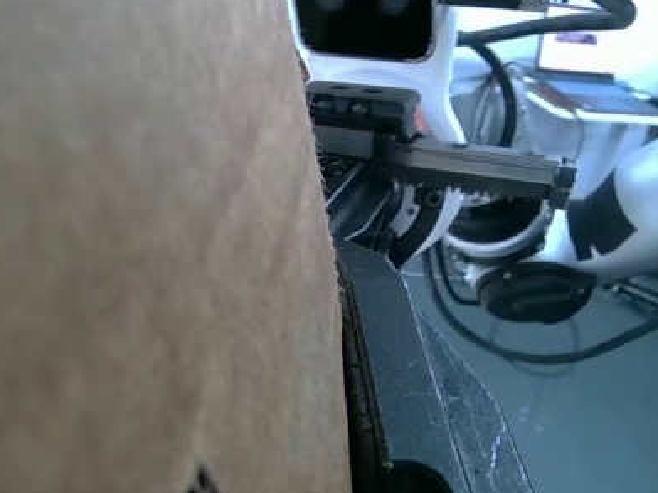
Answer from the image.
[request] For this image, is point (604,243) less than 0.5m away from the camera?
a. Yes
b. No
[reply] a
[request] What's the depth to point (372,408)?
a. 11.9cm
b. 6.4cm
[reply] b
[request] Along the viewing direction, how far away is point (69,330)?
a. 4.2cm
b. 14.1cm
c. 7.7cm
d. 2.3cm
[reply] a
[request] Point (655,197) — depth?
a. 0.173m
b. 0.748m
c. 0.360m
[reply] c
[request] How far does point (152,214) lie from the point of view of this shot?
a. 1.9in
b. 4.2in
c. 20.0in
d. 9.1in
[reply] a
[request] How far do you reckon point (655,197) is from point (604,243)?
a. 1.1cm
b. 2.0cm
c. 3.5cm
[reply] c
